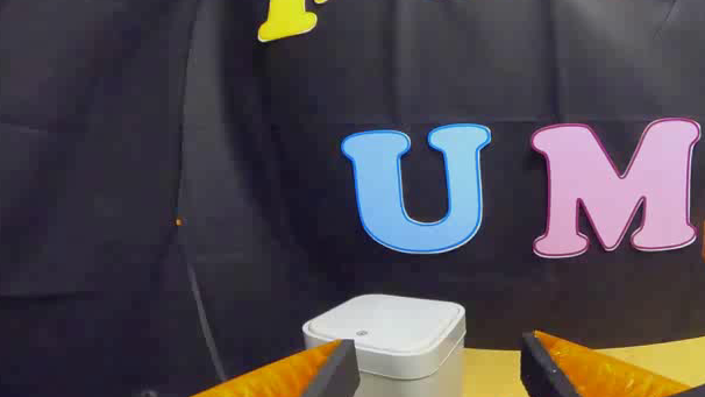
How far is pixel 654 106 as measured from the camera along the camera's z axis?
54.1 cm

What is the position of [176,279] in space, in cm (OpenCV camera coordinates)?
(-49.0, 25.9, 92.2)

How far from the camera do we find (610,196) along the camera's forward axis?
61.3cm

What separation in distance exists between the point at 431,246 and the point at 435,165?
20.7 cm

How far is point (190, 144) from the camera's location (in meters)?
0.944

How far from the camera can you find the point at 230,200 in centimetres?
98.9

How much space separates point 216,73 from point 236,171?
31.6 cm

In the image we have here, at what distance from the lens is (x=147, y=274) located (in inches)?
33.37

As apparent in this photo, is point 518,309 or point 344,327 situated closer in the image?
point 344,327

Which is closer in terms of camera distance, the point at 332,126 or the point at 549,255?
the point at 549,255

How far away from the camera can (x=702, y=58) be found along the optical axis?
46.2 centimetres

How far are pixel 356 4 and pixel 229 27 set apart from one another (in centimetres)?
41.1

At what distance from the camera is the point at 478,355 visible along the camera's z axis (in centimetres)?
85.6

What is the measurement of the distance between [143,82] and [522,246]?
1.029m

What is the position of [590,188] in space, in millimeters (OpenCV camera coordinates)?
(467, -12, 630)

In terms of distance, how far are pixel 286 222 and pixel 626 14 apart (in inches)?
39.76

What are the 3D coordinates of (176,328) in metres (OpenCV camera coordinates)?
(-0.505, 0.414, 0.898)

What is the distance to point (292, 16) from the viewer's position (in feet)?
2.863

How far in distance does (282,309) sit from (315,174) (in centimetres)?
46.3

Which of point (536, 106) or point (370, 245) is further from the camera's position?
point (370, 245)

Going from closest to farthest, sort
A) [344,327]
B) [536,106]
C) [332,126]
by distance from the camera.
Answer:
[344,327], [536,106], [332,126]

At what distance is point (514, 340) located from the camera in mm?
796

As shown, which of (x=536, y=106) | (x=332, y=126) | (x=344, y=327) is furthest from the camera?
(x=332, y=126)
